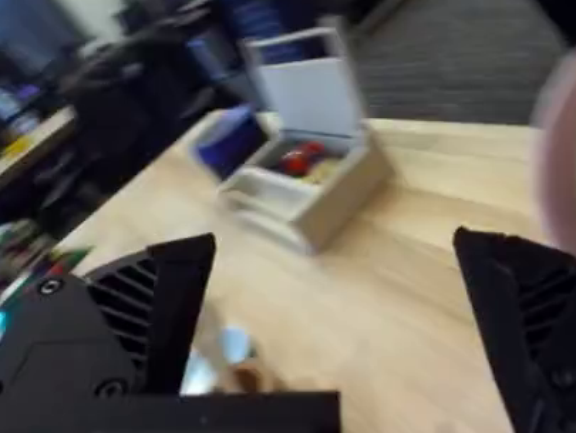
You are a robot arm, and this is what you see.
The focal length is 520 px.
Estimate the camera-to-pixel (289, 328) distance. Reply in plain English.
Close to 0.397 m.
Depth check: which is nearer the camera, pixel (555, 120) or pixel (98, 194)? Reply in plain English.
Pixel (555, 120), by the look of it.
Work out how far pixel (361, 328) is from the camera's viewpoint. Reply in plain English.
Looks like 0.348 m.
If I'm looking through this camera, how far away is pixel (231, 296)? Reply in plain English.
About 0.486 m from the camera.
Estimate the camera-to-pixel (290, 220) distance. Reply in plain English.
0.433 m or so.
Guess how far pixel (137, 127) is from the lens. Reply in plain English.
About 1.992 m from the camera.
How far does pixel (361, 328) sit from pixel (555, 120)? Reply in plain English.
Best guess: 0.193 m.
